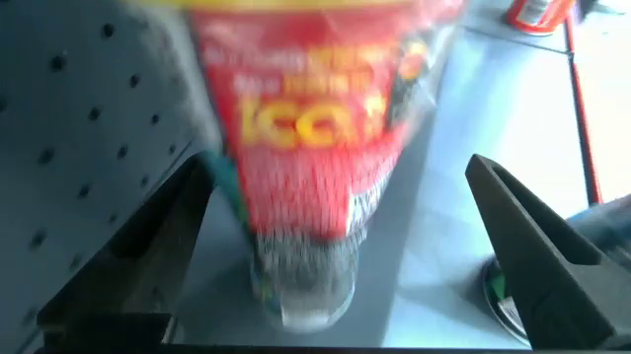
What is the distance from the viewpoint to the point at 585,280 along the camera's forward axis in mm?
72

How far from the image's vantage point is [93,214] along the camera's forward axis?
14.9 cm

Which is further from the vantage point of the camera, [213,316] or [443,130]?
[443,130]

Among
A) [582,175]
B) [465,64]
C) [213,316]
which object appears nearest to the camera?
[213,316]

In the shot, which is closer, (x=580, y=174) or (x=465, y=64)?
(x=580, y=174)

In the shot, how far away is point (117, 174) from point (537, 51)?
510 millimetres

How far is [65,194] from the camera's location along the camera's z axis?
131 mm

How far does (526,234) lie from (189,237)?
101mm

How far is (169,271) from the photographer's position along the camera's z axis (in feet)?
0.29

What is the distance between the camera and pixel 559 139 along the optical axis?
0.33 m

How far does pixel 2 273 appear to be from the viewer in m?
0.12

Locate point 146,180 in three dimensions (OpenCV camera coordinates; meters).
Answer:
(-0.092, 0.002, 0.176)

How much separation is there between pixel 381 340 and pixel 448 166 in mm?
169

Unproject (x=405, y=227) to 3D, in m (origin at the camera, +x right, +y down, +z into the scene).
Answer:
(0.070, 0.039, 0.251)

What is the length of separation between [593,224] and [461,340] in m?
0.11

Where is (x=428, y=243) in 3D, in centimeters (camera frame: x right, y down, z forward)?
(8.5, 5.0, 24.4)

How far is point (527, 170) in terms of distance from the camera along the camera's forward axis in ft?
0.97

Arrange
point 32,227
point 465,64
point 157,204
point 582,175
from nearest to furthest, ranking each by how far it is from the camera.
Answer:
point 157,204
point 32,227
point 582,175
point 465,64

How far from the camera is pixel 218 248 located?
0.23 meters

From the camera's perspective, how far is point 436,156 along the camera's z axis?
0.987 feet

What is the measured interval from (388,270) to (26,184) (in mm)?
202

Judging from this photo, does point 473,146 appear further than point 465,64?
No

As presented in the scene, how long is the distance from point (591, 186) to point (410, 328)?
226 millimetres
